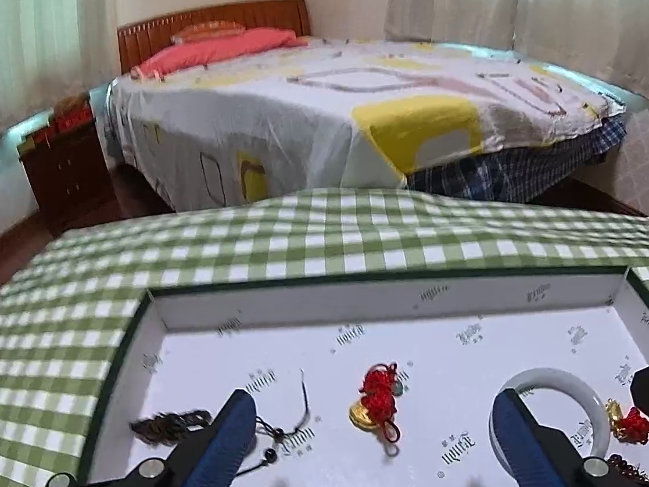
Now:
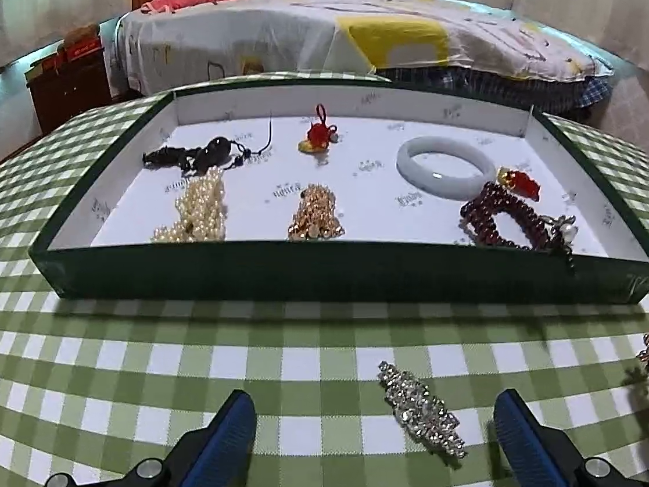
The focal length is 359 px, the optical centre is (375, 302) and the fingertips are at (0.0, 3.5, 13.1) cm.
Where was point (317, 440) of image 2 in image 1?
out of view
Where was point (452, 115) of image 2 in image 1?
[536, 298]
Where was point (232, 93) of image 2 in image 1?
[235, 297]
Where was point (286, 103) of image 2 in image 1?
[314, 306]
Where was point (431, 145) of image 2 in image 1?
[528, 382]
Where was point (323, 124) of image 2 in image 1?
[380, 366]
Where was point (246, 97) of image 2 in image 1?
[257, 301]
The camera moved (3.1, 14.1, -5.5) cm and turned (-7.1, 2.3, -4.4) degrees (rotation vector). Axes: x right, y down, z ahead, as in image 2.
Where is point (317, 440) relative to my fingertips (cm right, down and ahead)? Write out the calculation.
In image 1: out of view, so can't triangulate
Depth by eye ≈ 11.4 cm
Right of the camera ≈ -2.0 cm
Down from the camera ≈ 4.7 cm
From the fingertips = (right, down, depth) − fingertips = (-2.0, 4.7, 11.4) − (0.0, 3.5, 13.1) = (-2.0, 1.2, -1.7) cm
Between the fingers? yes
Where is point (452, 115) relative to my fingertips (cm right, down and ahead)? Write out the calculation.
In image 1: (536, 298)
Lens distortion: too large to triangulate
Depth by eye ≈ 27.7 cm
Right of the camera ≈ 6.7 cm
Down from the camera ≈ -16.3 cm
From the fingertips = (right, down, depth) − fingertips = (6.7, -16.3, 27.7) − (0.0, 3.5, 13.1) = (6.7, -19.8, 14.6) cm
Between the fingers? no
